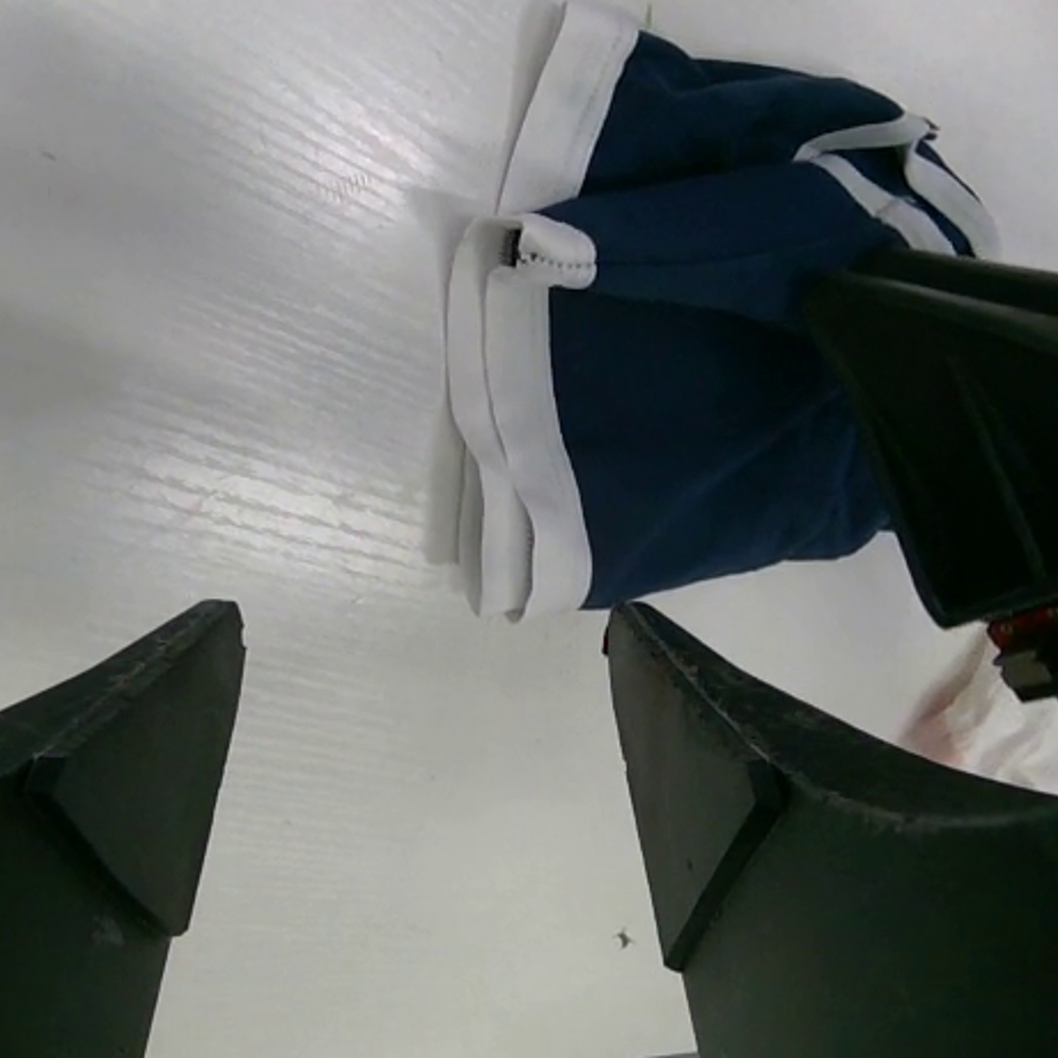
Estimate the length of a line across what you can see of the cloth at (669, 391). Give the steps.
True size ≈ 13.8 cm
Edges: (584, 608), (795, 74)
Size in pixels = √((795 - 584)² + (608 - 74)²) = 574 px
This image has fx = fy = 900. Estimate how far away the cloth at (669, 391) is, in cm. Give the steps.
Distance from the camera = focal length · true size / size in pixels = 900 · 13.8 / 574 = 21.6 cm
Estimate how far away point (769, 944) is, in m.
0.076
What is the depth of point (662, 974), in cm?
38.4
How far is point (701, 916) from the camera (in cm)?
9.6
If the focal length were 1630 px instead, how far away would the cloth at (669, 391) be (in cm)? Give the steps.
Distance from the camera = focal length · true size / size in pixels = 1630 · 13.8 / 574 = 39.2 cm
